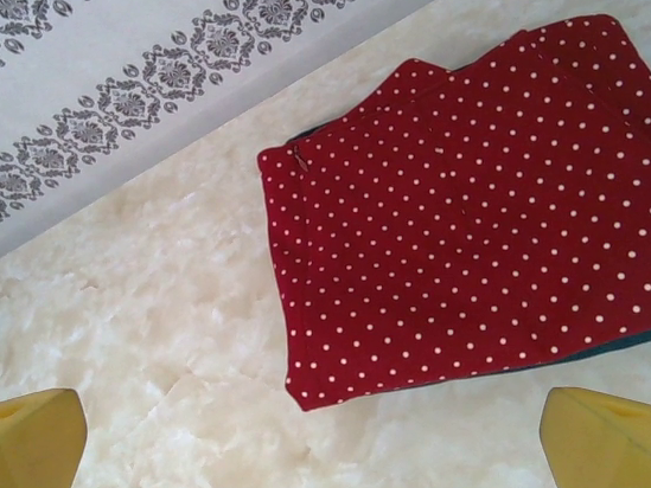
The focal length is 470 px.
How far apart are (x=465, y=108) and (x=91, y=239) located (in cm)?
43.1

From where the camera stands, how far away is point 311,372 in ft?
0.859

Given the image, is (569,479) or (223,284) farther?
(223,284)

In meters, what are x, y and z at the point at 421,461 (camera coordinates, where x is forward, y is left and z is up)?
(0.291, -0.059, -0.135)

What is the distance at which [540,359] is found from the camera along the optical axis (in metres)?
0.245

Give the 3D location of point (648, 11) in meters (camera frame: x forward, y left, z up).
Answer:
(0.342, -0.235, 0.170)

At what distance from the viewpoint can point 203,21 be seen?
41.7 cm

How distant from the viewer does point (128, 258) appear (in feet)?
1.589

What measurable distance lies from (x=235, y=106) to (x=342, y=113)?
131mm

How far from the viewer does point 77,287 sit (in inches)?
19.81

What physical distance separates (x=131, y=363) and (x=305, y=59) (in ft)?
1.118

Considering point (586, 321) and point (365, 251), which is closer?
point (586, 321)

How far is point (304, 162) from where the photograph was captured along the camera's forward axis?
329 millimetres

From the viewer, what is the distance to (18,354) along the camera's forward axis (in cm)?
50.2

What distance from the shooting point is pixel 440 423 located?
295 mm

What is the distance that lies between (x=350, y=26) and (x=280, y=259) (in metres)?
0.273

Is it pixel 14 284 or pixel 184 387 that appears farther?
pixel 14 284
